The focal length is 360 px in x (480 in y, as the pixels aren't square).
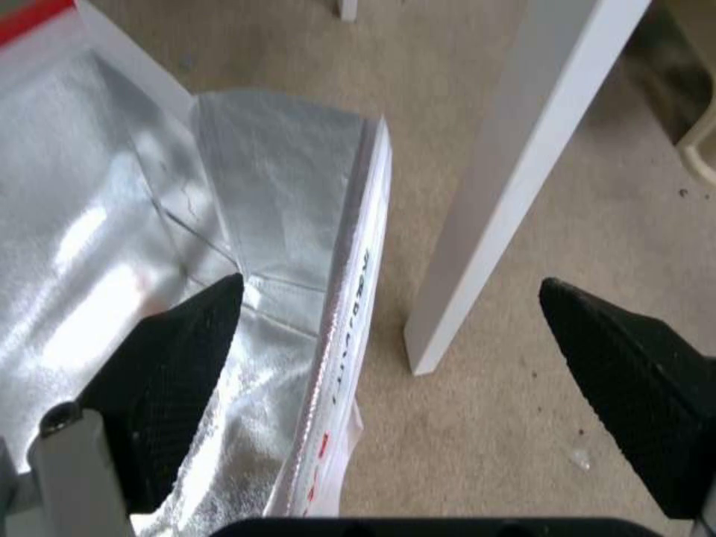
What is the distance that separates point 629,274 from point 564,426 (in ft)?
0.680

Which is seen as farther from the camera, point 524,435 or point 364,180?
point 524,435

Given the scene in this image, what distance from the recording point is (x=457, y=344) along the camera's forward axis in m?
0.430

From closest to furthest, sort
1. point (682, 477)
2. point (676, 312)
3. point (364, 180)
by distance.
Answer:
point (682, 477)
point (364, 180)
point (676, 312)

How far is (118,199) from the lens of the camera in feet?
0.984

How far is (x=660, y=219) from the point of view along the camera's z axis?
0.535 metres

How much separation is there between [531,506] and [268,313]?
0.319m

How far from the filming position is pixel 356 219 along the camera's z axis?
169mm

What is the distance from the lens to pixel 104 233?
0.304m

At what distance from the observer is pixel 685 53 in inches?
26.88

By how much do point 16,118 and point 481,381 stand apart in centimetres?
42.7

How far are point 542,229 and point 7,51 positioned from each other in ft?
1.786

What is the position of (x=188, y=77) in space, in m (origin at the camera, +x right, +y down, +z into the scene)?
(-0.277, -0.232, 0.578)

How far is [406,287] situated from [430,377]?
90 millimetres

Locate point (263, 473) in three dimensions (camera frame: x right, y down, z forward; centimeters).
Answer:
(-9.7, 15.2, 35.9)

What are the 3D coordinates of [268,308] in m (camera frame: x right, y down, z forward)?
(-0.105, 0.034, 0.413)

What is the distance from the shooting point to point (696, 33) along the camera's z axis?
65.1 centimetres

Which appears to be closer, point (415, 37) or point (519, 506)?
point (519, 506)

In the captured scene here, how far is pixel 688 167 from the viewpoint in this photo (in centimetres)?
58.8

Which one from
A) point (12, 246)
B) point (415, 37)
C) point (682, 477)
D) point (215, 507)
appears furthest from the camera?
point (415, 37)

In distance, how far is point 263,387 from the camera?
0.392 meters

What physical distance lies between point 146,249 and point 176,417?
0.327 meters

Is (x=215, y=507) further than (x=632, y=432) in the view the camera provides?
Yes
